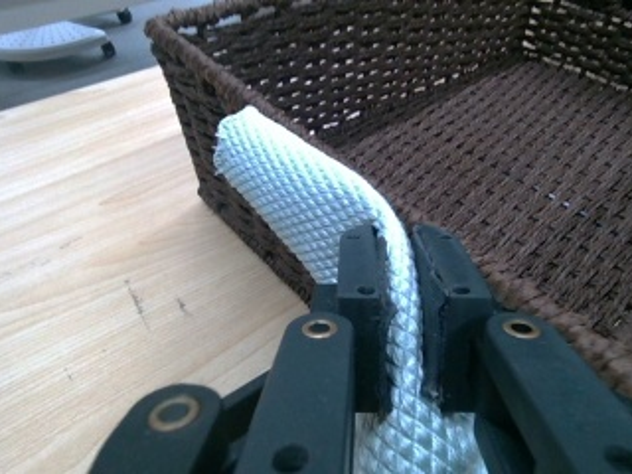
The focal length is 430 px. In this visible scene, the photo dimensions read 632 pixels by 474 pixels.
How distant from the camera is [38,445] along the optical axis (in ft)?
0.68

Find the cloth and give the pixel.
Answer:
(299, 186)

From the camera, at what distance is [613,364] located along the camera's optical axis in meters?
0.08

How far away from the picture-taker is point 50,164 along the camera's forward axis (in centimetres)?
35.4

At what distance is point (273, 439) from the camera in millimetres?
51

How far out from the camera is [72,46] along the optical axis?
5.536 ft

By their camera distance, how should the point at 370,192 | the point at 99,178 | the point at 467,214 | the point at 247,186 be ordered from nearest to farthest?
the point at 370,192 → the point at 247,186 → the point at 467,214 → the point at 99,178

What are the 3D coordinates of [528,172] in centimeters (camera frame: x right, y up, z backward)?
(16.2, 4.9, -31.2)

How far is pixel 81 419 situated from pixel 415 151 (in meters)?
0.27

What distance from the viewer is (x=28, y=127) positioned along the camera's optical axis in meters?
0.39

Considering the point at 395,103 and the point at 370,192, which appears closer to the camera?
the point at 370,192

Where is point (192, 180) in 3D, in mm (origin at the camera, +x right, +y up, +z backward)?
(-92, 43, -333)

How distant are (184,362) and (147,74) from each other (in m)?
0.34

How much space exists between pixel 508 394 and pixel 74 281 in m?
0.27

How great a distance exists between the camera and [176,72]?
0.23 metres

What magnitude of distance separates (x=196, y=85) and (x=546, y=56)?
1.236ft

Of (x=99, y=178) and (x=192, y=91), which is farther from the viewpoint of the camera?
(x=99, y=178)

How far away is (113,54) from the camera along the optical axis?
1.79 meters
